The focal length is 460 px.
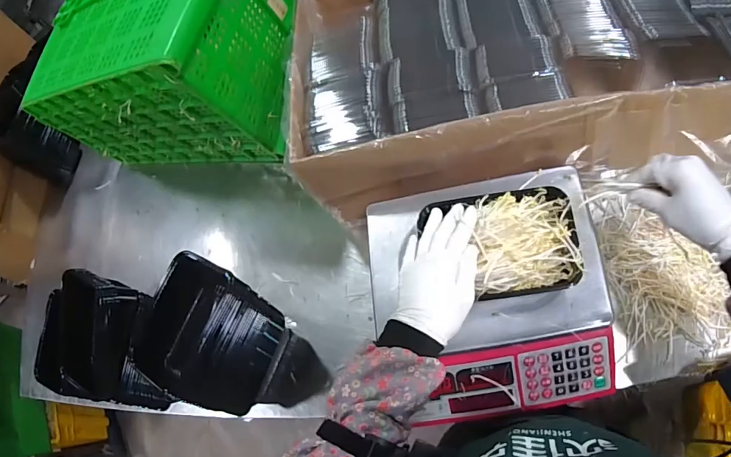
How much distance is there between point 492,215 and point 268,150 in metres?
0.476

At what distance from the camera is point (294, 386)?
698mm

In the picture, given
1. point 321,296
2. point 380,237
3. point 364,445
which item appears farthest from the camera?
point 321,296

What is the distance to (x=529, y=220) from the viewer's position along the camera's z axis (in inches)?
18.40

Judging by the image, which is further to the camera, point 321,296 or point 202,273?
point 321,296

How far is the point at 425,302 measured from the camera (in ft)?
1.494

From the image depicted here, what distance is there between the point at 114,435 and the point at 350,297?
1.586m

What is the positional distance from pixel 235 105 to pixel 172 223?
339 millimetres

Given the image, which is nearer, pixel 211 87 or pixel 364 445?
pixel 364 445

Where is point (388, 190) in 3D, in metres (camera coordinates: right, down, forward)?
(0.034, -0.057, 0.677)

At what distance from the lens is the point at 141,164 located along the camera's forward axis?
3.343 feet

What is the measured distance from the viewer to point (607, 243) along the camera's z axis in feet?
1.976

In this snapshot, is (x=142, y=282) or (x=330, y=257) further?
(x=142, y=282)

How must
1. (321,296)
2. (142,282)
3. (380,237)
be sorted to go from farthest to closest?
(142,282) > (321,296) > (380,237)

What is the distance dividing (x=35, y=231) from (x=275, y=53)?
0.982 m

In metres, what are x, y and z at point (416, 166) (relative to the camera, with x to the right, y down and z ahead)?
(0.068, -0.084, 0.607)

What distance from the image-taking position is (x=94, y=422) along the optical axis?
149.2cm

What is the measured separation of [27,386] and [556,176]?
133.4 cm

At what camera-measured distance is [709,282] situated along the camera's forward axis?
1.666 ft

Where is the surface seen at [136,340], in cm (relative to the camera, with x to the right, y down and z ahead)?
(-35.1, 16.3, 61.1)

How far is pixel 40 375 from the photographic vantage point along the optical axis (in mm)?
663

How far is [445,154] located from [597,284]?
25.4 cm

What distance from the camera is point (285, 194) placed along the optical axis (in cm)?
83.3
